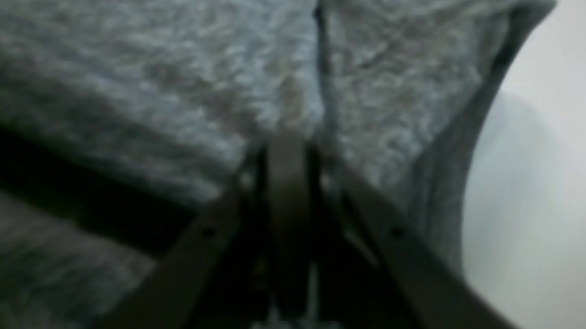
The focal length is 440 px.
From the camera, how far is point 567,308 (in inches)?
6.85

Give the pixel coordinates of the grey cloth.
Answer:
(71, 70)

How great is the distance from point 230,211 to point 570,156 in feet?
0.54

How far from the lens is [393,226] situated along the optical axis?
8.3 cm

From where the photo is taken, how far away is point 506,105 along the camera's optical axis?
0.19 metres

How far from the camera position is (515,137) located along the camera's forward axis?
0.608 ft

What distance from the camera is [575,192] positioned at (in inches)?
7.24

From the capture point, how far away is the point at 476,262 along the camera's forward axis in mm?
172

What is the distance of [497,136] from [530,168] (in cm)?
2.0

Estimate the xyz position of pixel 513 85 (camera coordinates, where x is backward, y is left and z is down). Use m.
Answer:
(-0.190, -0.095, -0.034)

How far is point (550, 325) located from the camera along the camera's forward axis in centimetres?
17.1

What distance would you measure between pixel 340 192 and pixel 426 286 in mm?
33

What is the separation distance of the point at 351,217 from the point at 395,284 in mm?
24

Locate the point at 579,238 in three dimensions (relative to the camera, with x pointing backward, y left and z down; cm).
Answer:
(-18.0, -12.2, 3.2)

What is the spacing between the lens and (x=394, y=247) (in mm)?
77
